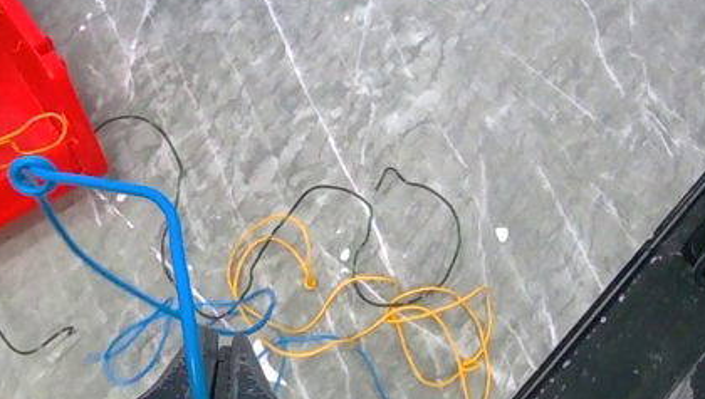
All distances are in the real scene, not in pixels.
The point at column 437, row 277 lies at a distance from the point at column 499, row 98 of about 141 mm.
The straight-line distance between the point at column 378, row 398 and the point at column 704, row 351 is 218 mm.
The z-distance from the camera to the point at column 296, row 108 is 484 mm.
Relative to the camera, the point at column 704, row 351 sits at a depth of 489 mm.
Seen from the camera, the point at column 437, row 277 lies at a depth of 465 mm.
